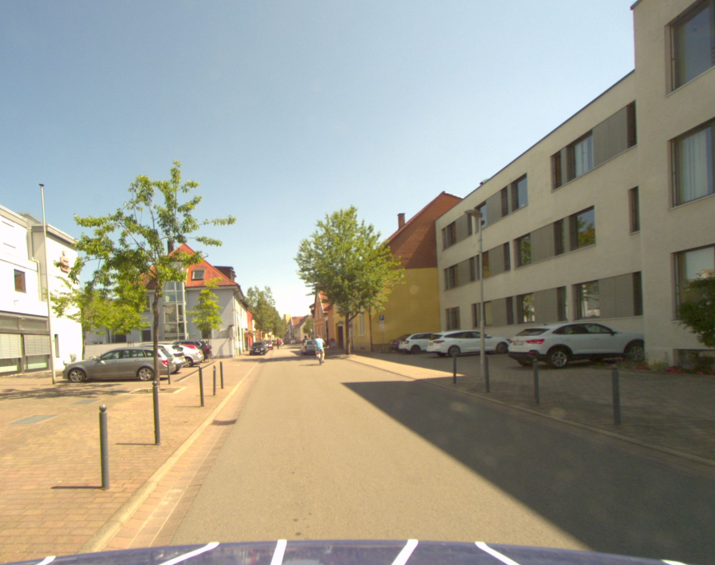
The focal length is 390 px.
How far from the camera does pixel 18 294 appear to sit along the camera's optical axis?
1960 centimetres

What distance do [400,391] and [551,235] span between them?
48.4 ft

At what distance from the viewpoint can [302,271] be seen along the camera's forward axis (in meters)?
33.6

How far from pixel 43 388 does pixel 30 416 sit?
647 centimetres

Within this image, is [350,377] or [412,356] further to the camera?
[412,356]

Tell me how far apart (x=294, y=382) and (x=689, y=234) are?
12.3 metres

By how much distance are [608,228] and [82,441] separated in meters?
20.6

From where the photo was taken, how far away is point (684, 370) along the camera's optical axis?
42.6 feet

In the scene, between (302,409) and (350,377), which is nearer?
(302,409)

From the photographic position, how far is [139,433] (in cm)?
639

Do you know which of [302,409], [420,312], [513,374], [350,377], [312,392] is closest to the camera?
[302,409]

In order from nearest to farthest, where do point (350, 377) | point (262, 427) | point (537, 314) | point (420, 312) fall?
point (262, 427), point (350, 377), point (537, 314), point (420, 312)

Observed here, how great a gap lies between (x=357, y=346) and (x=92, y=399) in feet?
98.2

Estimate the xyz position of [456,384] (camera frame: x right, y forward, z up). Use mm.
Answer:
(2748, 11637, -2975)

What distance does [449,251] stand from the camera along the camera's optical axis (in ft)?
110

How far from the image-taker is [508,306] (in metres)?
25.9

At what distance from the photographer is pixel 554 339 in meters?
14.5

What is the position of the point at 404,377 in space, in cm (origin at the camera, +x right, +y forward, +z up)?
(163, 1463, -356)

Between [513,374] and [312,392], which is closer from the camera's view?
[312,392]

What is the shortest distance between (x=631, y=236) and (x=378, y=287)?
16.1 m

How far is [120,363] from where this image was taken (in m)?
14.1

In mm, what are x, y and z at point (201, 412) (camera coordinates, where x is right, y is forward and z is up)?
(-3796, 8519, -3102)

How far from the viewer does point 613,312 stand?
18.7m
